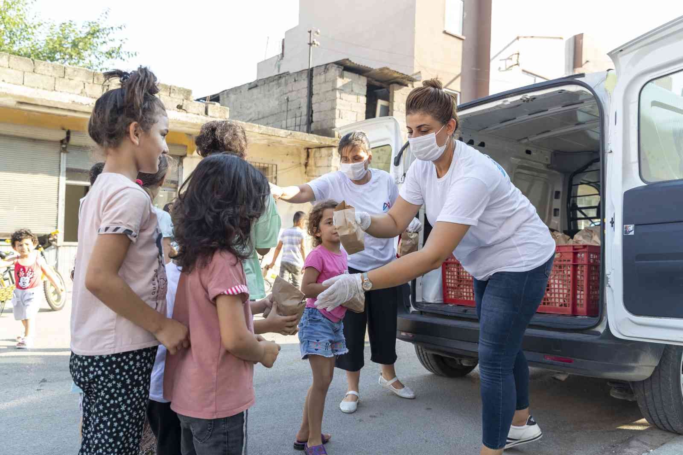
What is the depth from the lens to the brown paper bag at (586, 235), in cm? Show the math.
Edge pixels: (572, 239), (600, 239)
Physical size parallel to the image plane ≈ 23.3 cm
Size in the image = 600 - 572 = 28 px
Focal length ≈ 540 px
Distance from the camera = focal length · physical size / size in the image = 540 · 23.3 / 28 = 449.4 cm
